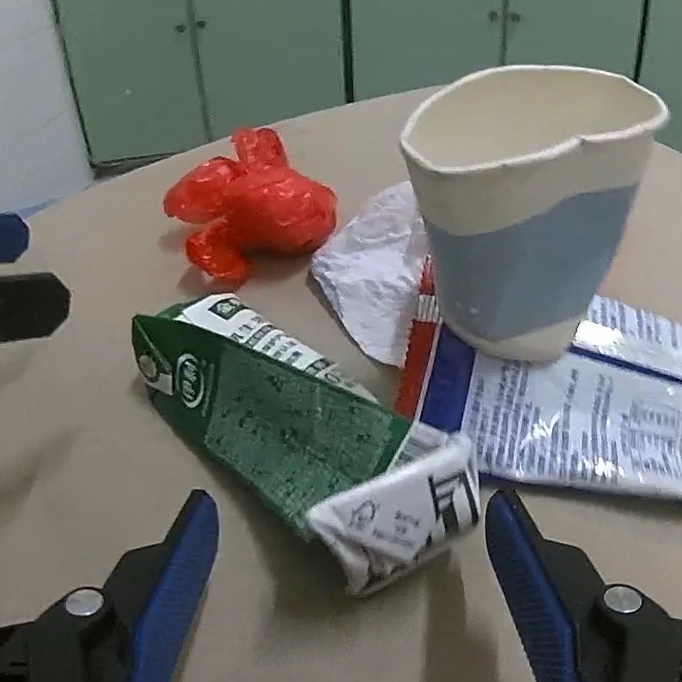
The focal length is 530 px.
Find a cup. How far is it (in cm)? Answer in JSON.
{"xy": [525, 161], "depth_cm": 10.1}
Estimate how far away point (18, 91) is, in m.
1.152
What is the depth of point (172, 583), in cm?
8.7
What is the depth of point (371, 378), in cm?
18.9
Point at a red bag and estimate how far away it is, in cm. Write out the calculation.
Location: (253, 203)
Endpoints: (190, 263), (298, 171)
Size in the image = sqrt((298 - 190)^2 + (263 - 171)^2) = 142 px
Actual size: about 6.5 cm
Distance = focal length * actual size / size in the image = 530 * 6.5 / 142 = 24.3 cm
